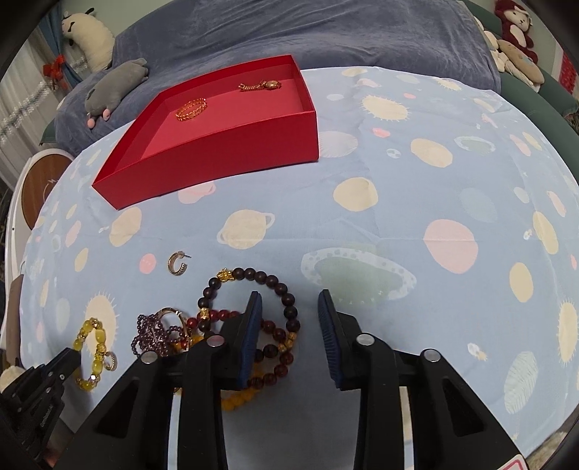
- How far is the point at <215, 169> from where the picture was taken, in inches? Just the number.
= 7.2
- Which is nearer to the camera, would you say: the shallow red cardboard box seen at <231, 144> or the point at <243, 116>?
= shallow red cardboard box seen at <231, 144>
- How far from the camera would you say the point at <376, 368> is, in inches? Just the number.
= 2.4
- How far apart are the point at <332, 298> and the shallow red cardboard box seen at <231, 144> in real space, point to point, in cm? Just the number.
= 13.6
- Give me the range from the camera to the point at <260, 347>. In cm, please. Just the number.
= 12.1
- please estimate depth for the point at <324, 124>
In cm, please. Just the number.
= 21.6
